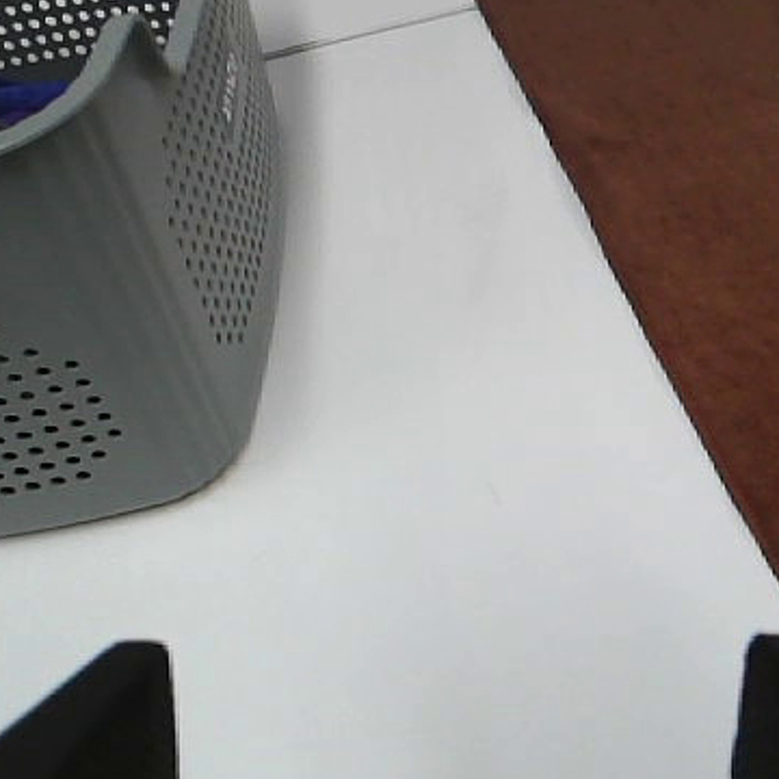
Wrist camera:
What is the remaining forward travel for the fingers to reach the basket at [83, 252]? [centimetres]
About 25.1 centimetres.
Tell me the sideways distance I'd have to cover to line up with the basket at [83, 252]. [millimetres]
That's 118 millimetres left.
